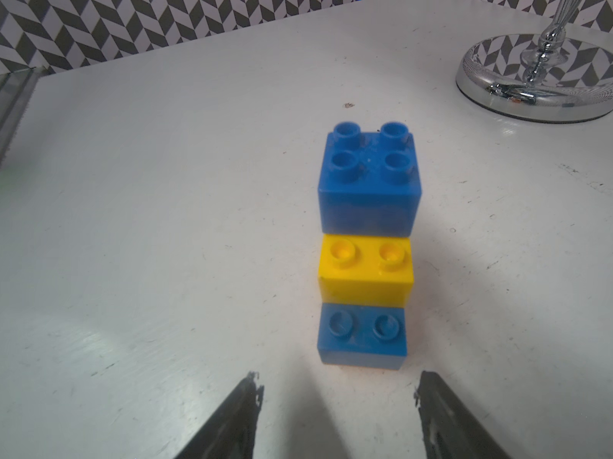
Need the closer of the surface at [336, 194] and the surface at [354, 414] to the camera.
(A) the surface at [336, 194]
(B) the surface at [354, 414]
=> A
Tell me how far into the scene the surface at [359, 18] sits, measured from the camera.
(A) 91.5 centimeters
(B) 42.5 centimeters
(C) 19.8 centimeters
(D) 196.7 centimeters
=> B
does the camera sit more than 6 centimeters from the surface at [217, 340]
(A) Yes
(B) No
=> A
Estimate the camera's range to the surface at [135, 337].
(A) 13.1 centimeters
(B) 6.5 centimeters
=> A
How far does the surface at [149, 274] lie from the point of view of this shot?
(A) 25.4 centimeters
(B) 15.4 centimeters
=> B
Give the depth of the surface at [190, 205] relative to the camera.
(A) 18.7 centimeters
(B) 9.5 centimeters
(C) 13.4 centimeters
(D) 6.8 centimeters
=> A
